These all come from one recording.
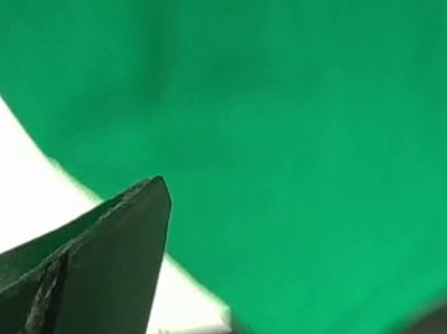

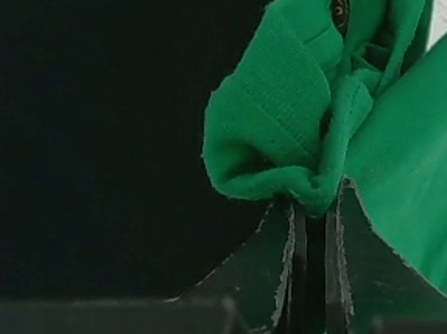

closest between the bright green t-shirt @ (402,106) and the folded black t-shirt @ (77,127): bright green t-shirt
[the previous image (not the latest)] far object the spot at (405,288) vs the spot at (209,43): spot at (405,288)
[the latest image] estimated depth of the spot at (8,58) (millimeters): 363
